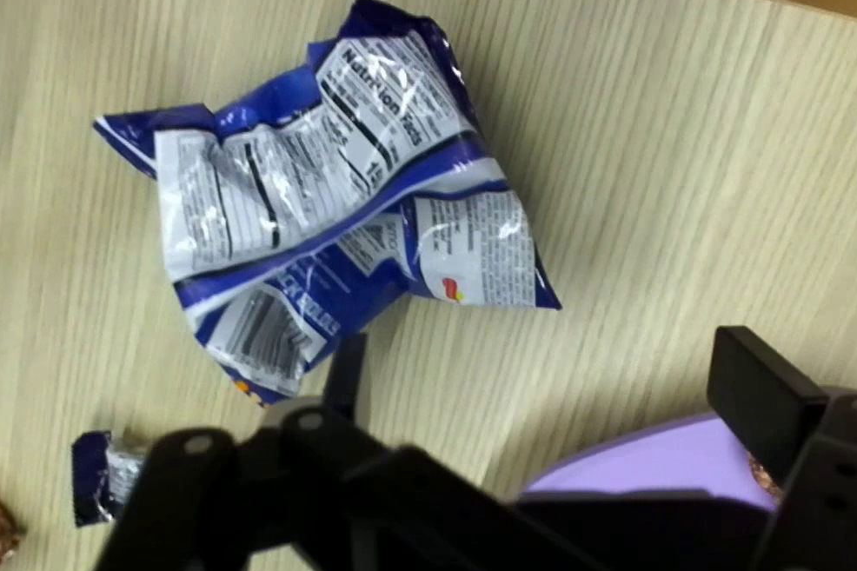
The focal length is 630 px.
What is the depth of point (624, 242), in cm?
25.3
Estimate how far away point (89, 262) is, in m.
0.28
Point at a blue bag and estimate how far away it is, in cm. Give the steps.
Pixel: (373, 182)
Opposite edges: (173, 285), (483, 142)
Apparent span = √((483 − 173)² + (285 − 142)²) = 341 px
Real span ≈ 11.3 cm
Depth = focal length × real span / apparent span = 630 × 11.3 / 341 = 20.9 cm
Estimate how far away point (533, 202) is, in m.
0.26
